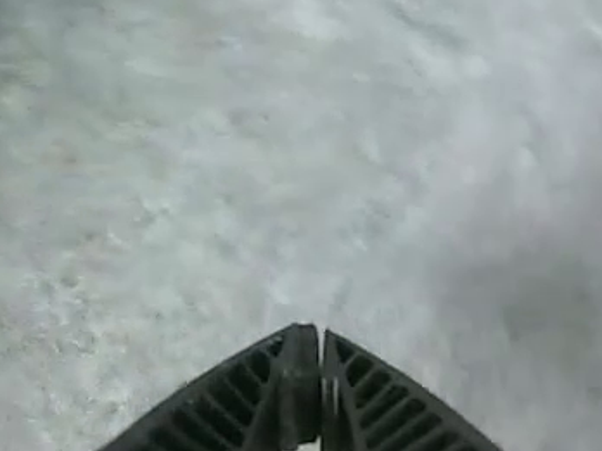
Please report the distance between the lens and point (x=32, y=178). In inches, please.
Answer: 8.2 in.
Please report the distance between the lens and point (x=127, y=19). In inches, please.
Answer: 8.1 in.
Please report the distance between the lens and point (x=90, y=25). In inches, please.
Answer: 8.1 in.
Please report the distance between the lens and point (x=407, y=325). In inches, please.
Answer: 8.5 in.
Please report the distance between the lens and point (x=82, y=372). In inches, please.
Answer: 8.3 in.
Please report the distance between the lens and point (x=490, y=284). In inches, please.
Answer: 8.5 in.
